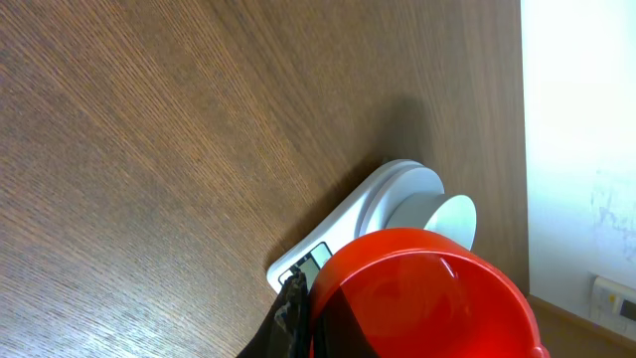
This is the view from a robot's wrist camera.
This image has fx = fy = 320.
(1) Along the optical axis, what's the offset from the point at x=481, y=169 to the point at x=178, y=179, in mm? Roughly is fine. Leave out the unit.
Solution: -306
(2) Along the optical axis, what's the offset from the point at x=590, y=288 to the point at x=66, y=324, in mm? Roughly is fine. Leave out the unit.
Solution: -564
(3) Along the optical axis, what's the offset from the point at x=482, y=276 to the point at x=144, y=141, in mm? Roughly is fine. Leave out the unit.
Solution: 110
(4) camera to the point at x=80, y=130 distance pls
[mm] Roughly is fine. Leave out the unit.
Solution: 186
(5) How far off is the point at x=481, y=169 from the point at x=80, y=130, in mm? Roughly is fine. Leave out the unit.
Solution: 537
